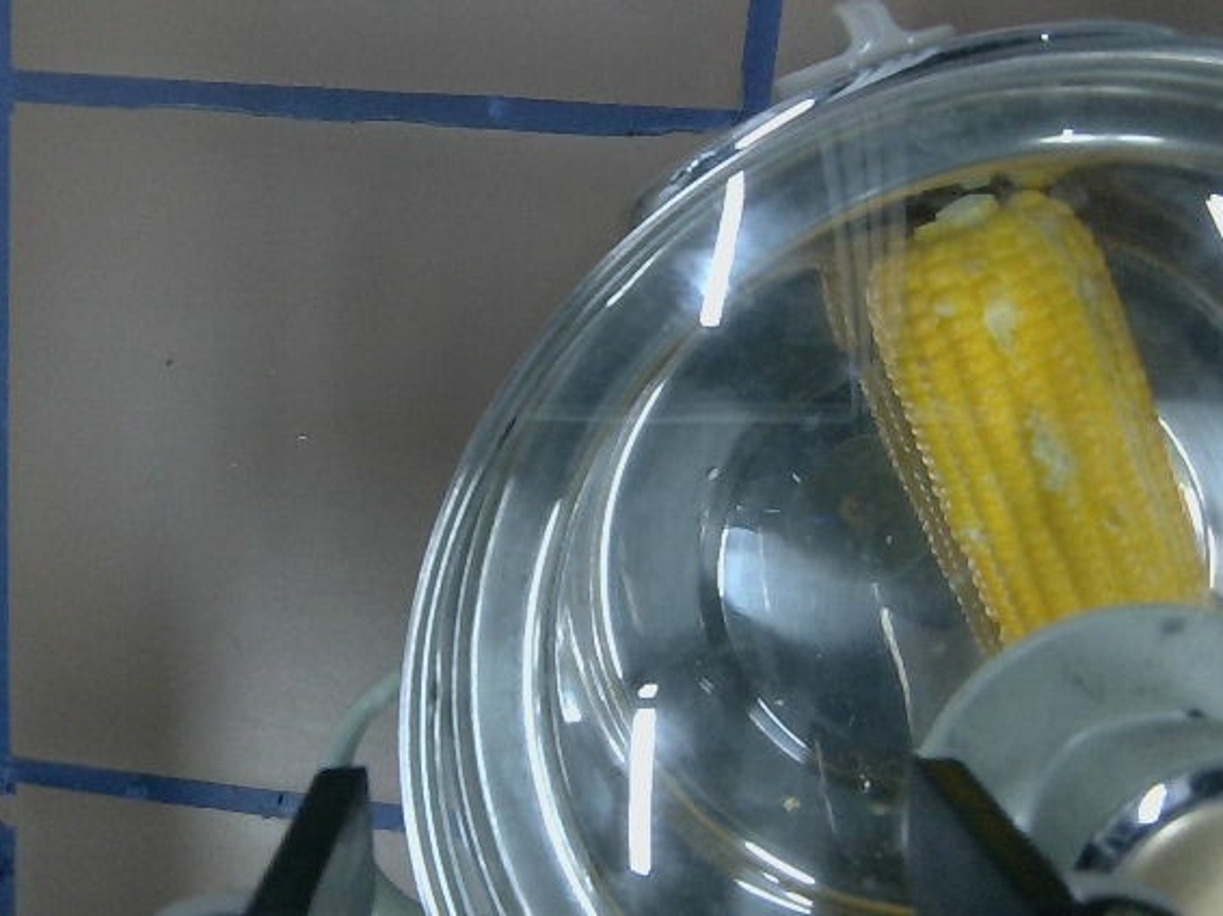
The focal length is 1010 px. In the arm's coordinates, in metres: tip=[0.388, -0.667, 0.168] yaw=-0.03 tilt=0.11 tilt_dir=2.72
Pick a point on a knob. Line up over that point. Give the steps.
Knob: at (1131, 776)
Going straight down, the gripper lands at: (647, 606)
Gap right in the image: about 0.067 m
Gap up in the image: about 0.013 m, after correcting for the viewing angle (in raw pixels, the point is below the landing spot)
Image right, in the arm's axes = (cos(yaw), sin(yaw)) = (cos(-0.03), sin(-0.03)) = (1.000, -0.030)
Image up, in the arm's axes = (-sin(yaw), cos(yaw)) = (0.030, 1.000)
Move = gap right * image right + gap up * image up = 0.067 * (1.000, -0.030) + 0.013 * (0.030, 1.000) = (0.067, 0.011) m
New position = tip + move = (0.388, -0.667) + (0.067, 0.011) = (0.455, -0.656) m
Distance to move = sqrt(0.067^2 + 0.011^2) = 0.068 m
Lined up before moving (within 0.02 m)? 0.068 >= 0.02, so no
